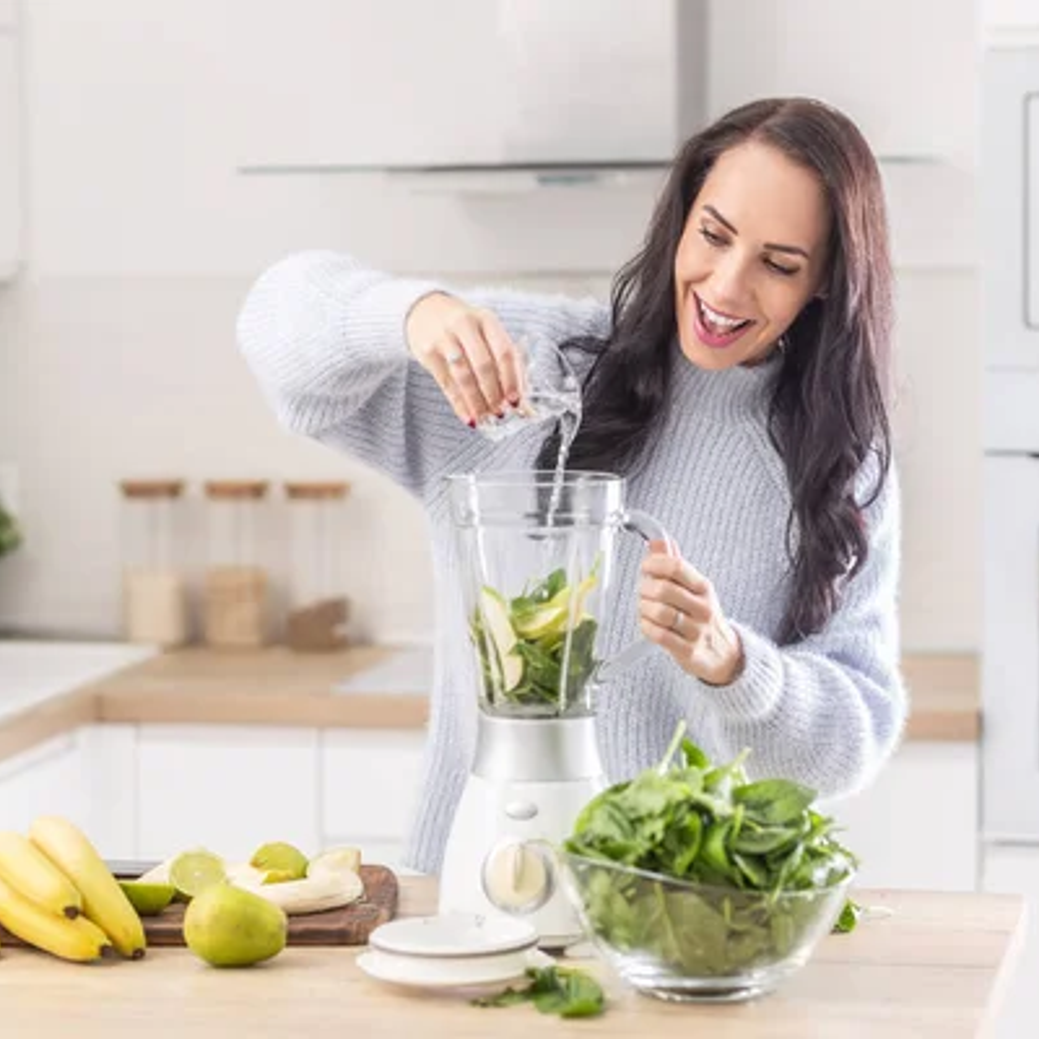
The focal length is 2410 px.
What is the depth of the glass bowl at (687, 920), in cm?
160.3
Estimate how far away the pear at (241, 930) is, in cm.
171.0
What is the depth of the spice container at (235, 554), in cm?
364.6
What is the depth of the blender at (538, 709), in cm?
173.7
